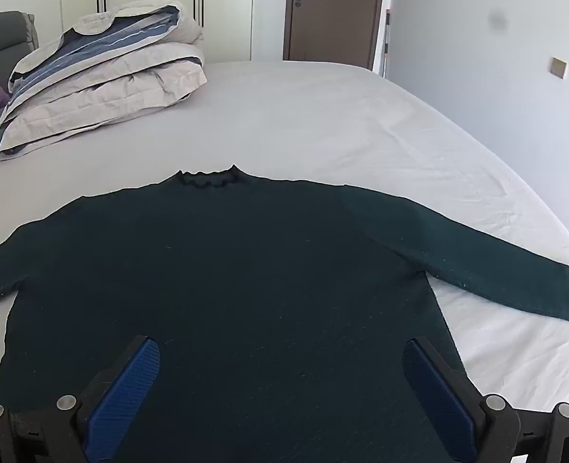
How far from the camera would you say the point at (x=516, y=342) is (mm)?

252 millimeters

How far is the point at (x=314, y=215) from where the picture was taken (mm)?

374 millimeters

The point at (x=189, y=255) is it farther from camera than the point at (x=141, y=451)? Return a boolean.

true

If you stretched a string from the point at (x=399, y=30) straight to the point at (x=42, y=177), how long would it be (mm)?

2477 millimeters

